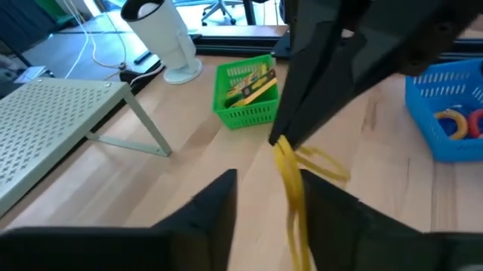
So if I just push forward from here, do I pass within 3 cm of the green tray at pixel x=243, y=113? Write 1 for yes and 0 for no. 0
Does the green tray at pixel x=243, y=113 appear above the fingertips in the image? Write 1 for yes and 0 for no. 1
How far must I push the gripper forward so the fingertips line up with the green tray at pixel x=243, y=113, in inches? 12.1
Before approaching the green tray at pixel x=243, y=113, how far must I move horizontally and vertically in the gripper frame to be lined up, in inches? 0.5 to the left, 1.9 down
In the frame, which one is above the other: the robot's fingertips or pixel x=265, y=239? the robot's fingertips
